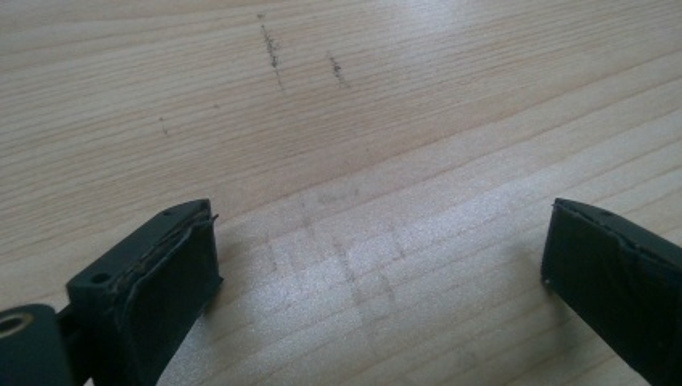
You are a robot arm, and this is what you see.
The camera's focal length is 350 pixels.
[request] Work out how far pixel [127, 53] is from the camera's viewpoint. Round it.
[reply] approximately 0.13 meters
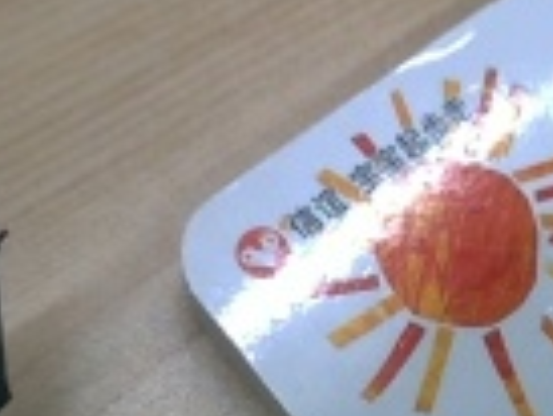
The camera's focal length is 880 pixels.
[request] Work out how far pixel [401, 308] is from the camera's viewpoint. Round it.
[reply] approximately 0.12 meters
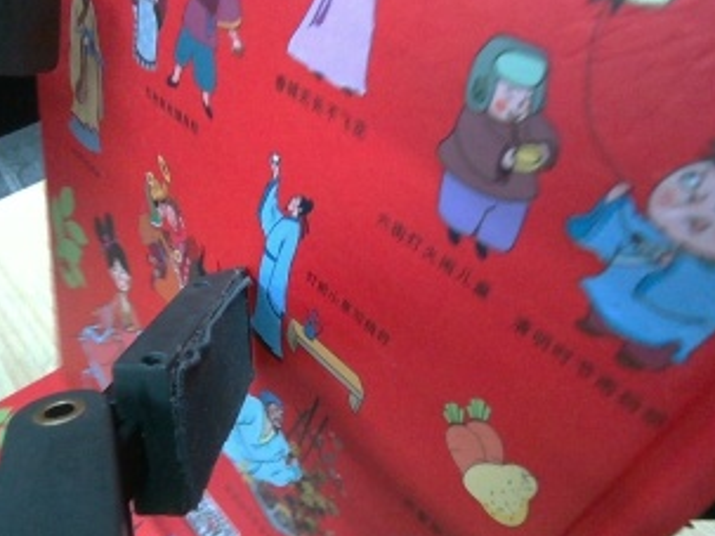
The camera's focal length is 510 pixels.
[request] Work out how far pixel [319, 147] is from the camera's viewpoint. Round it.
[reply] approximately 0.07 meters
